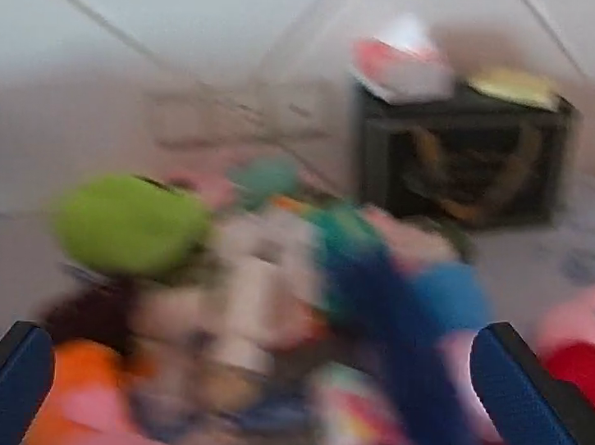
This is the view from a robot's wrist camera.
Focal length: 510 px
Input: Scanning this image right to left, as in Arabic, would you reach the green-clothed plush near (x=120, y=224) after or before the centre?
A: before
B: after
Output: B
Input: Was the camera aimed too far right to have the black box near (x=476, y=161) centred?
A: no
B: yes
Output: A
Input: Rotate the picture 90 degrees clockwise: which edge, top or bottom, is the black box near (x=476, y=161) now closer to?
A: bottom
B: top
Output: A
